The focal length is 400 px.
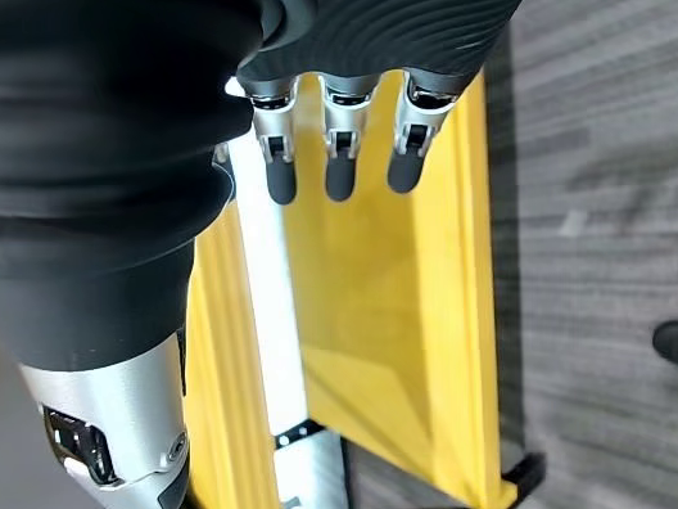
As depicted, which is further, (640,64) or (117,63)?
(640,64)

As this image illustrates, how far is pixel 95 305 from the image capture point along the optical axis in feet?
0.203

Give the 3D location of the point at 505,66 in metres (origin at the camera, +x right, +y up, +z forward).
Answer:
(0.250, 0.283, 0.634)

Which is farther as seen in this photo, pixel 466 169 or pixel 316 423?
pixel 316 423

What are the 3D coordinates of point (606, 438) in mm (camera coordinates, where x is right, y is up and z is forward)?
(401, -277, 620)

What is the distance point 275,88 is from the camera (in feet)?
0.451

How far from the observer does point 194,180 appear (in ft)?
0.209

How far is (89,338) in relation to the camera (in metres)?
0.065

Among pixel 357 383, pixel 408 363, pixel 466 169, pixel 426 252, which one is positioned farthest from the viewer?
pixel 357 383

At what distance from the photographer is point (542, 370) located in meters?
0.677

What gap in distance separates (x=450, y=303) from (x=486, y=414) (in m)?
0.160

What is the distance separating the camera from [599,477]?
0.637 meters

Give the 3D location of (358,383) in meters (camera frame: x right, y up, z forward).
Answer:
(0.036, -0.237, 0.737)

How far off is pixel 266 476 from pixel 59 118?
324 millimetres

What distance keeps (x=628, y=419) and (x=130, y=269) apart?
0.734 meters

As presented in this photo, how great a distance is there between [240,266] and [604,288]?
0.541 metres

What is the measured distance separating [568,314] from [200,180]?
2.250ft

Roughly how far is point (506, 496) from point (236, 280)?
22.35 inches

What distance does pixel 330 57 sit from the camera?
0.097 m

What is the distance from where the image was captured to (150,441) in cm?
8.1

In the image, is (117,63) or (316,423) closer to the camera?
(117,63)

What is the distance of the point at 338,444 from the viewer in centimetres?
113.6

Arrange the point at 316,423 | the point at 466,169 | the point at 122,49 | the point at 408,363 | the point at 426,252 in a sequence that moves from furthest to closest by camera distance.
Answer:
the point at 316,423, the point at 408,363, the point at 426,252, the point at 466,169, the point at 122,49
